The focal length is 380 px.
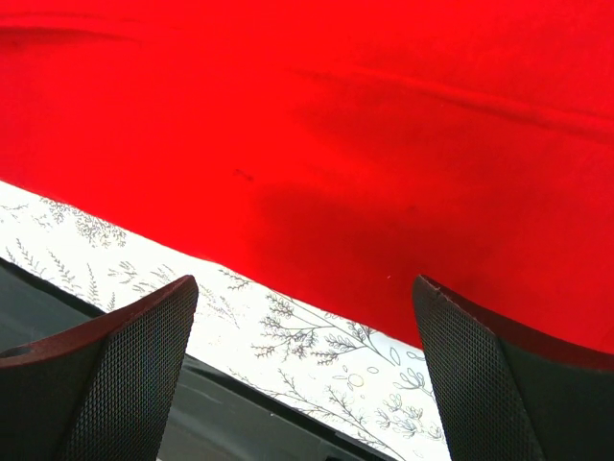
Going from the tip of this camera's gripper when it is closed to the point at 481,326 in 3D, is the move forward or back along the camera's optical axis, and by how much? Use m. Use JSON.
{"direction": "back", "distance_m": 0.058}

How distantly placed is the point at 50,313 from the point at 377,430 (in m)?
0.274

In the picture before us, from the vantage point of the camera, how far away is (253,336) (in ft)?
0.770

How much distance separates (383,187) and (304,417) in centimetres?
16.5

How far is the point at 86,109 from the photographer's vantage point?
0.700 ft

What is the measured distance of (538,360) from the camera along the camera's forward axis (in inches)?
2.67

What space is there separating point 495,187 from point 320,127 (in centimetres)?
7.8

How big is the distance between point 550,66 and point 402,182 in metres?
0.067

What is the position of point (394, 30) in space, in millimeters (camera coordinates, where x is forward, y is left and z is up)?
(145, -34, 79)

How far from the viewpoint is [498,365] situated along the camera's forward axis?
0.082 m

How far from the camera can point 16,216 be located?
11.02 inches

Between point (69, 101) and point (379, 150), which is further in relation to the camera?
point (69, 101)

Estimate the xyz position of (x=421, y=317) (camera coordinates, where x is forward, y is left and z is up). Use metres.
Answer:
(0.136, -0.041, -0.030)

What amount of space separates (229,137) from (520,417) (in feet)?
0.535

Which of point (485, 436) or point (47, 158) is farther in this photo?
point (47, 158)

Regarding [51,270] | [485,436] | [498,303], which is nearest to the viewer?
[485,436]

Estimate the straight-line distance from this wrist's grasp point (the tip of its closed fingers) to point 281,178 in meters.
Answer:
0.060

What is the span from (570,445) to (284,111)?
0.153 metres

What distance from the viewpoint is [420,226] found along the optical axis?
0.556ft

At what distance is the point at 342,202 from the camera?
178mm

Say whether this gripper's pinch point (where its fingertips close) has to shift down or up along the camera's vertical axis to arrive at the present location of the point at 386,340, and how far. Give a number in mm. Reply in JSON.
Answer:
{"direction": "down", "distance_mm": 37}

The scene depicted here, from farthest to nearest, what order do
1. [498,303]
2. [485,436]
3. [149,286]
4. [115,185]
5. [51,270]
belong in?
[51,270] > [149,286] > [115,185] > [498,303] > [485,436]

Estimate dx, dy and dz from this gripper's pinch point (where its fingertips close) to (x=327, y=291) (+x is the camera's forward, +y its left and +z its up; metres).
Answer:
(0.050, -0.012, -0.011)

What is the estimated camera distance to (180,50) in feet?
0.588

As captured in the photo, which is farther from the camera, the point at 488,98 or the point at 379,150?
the point at 379,150

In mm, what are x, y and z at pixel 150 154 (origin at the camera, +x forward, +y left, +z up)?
(208, 87, 45)

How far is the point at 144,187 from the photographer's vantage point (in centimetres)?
21.8
